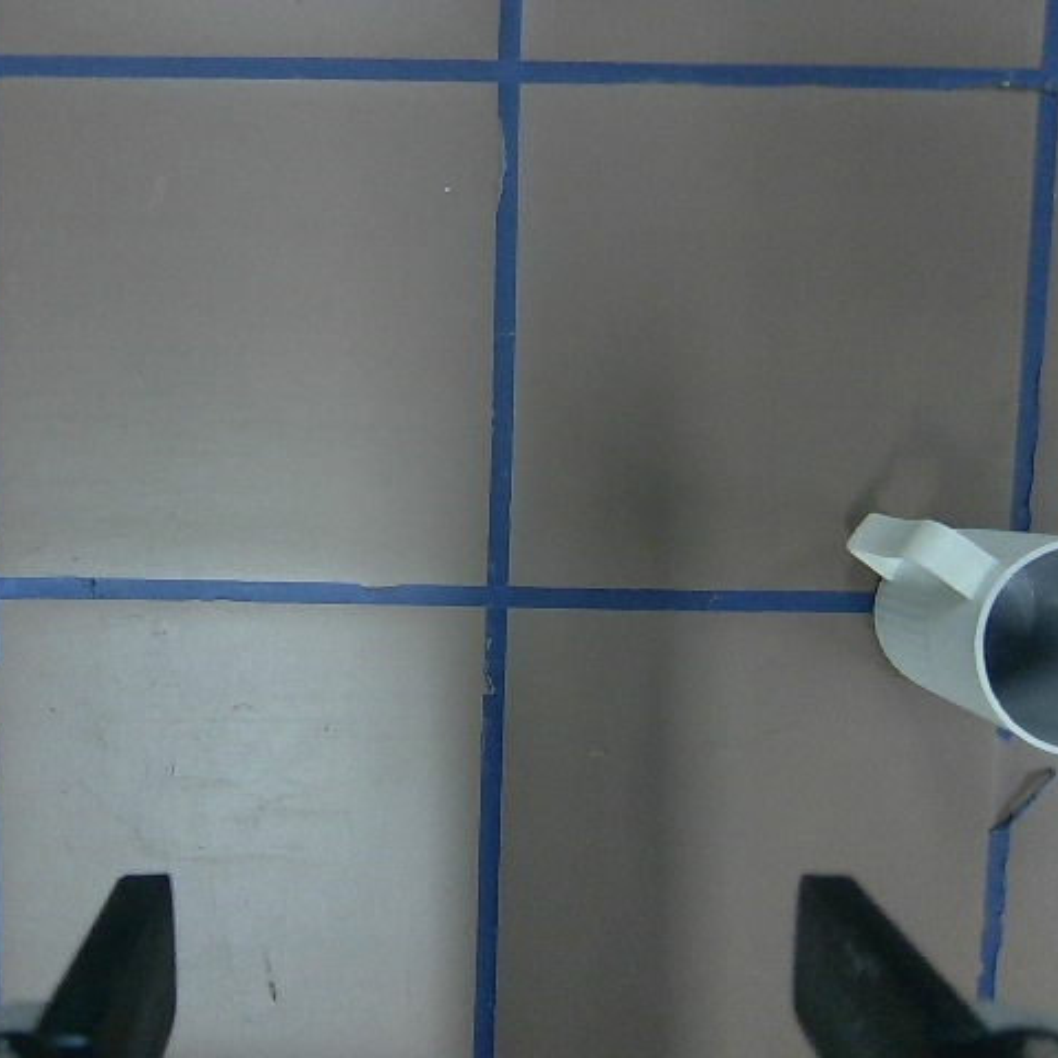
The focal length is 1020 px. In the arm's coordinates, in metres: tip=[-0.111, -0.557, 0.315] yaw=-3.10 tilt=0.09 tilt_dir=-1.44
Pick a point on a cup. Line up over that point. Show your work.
Cup: at (1032, 666)
Spot straight below the gripper: (436, 637)
Error right in the picture ≈ 0.271 m
Error up in the picture ≈ -0.015 m
Picture right, in the arm's axes = (cos(yaw), sin(yaw)) = (cos(-3.10), sin(-3.10)) = (-0.999, -0.042)
Picture up, in the arm's axes = (-sin(yaw), cos(yaw)) = (0.042, -0.999)
Move = error right × picture right + error up × picture up = 0.271 × (-0.999, -0.042) + (-0.015) × (0.042, -0.999) = (-0.271, 0.004) m
Goal = tip + move = (-0.111, -0.557) + (-0.271, 0.004) = (-0.382, -0.553) m
Distance to move = √((-0.271)² + 0.004²) = 0.271 m
Lined up already (within 0.02 m)? 0.271 ≥ 0.02, so no
